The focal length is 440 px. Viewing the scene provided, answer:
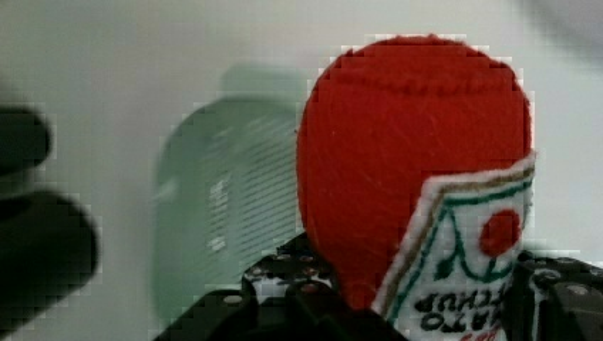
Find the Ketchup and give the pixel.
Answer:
(413, 157)

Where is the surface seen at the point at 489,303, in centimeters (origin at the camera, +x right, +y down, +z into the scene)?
(5.2, 3.9, 12.6)

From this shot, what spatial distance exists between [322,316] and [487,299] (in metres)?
0.058

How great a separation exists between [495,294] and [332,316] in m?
0.061

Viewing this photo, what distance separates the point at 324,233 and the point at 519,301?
5.9 centimetres

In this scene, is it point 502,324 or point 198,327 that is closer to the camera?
point 198,327

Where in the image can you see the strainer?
[214, 206]

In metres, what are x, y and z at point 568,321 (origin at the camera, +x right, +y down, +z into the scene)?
(0.055, 0.033, 0.094)

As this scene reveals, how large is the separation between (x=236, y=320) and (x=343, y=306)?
0.024m

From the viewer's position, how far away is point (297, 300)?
104 mm

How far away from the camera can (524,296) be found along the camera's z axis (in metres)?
0.123

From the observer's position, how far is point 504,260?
12.2 centimetres

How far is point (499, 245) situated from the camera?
120mm

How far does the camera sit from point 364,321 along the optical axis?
87mm

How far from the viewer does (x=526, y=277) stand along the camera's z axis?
0.403 feet

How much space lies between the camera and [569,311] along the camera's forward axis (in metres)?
0.098

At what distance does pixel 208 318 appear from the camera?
9.6 cm
